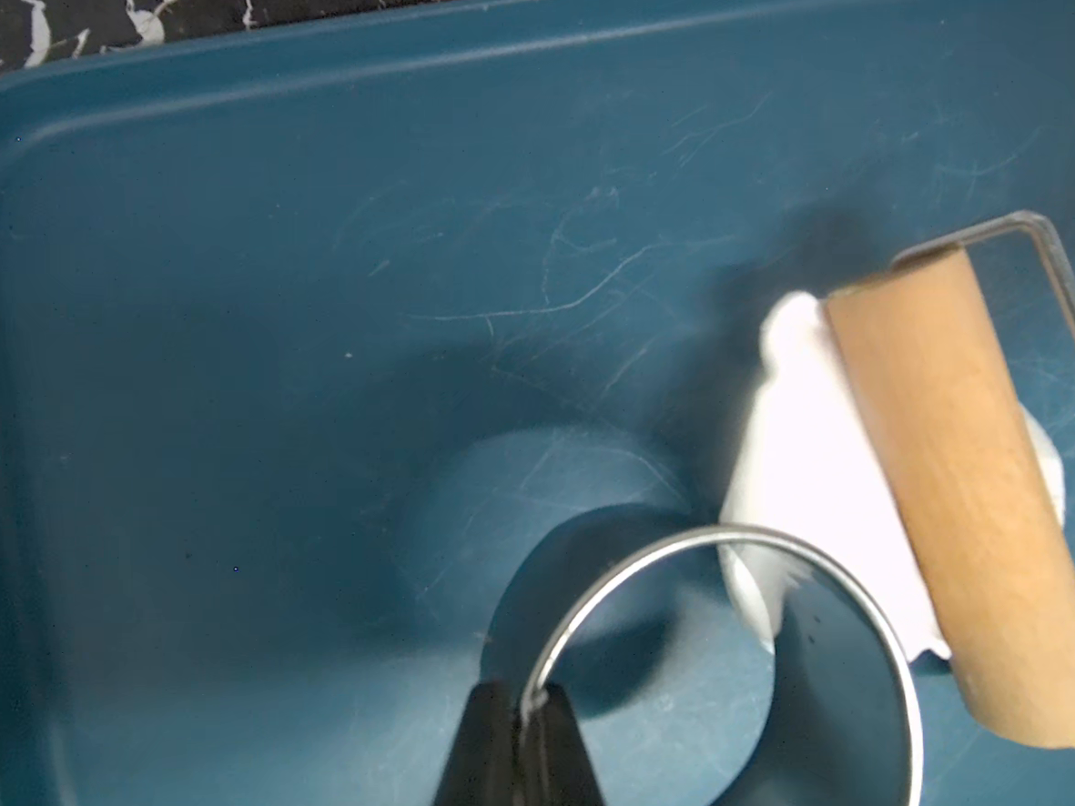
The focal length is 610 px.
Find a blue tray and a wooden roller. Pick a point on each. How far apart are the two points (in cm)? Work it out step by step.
Blue tray: pixel (337, 294), depth ≈ 15.1 cm
Wooden roller: pixel (919, 347), depth ≈ 13.0 cm
Offset in the image plane ≈ 13.1 cm
Depth offset = 15.1 - 13.0 = 2.1 cm
Straight-line distance = sqrt(offset in the image plane^2 + depth offset^2) = sqrt(13.1^2 + 2.1^2) = 13.3 cm
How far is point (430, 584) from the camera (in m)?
0.150
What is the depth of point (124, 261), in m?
0.146
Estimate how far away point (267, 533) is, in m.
0.146
